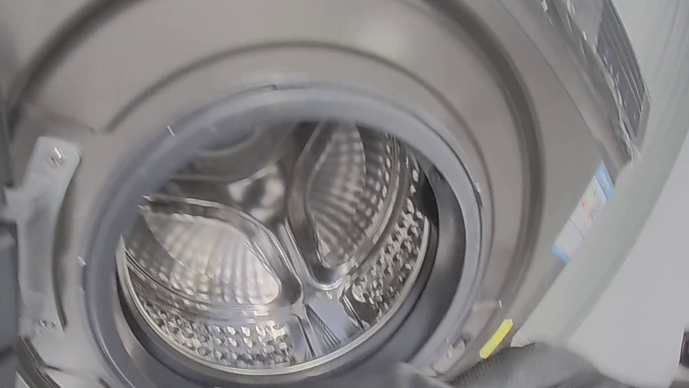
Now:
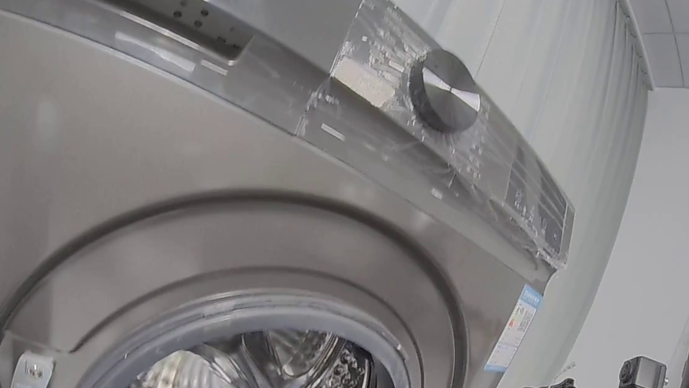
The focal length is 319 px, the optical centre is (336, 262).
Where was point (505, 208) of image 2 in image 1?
[595, 56]
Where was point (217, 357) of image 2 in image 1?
[258, 233]
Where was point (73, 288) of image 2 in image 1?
[113, 47]
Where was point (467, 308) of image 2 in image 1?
[548, 158]
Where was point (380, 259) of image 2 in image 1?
[468, 71]
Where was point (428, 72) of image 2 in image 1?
out of view
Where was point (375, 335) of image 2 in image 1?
[455, 163]
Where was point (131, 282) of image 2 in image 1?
[184, 41]
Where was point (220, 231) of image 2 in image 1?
out of view
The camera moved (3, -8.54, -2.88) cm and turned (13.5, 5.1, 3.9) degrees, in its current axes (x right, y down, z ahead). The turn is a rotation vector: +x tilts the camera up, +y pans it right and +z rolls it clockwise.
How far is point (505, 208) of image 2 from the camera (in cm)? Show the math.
In image 1: (595, 56)
Lens distortion: too large to triangulate
Estimated depth ≈ 27.4 cm
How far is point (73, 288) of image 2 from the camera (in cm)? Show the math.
In image 1: (113, 47)
Lens distortion: too large to triangulate
Estimated depth ≈ 15.9 cm
